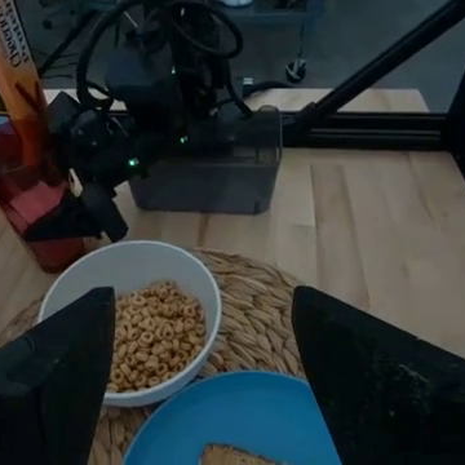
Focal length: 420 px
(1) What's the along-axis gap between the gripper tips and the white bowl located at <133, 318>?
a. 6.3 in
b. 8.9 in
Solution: b.
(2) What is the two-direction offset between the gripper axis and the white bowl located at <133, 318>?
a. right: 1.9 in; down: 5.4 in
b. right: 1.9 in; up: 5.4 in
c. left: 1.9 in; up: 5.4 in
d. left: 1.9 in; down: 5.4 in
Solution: d.
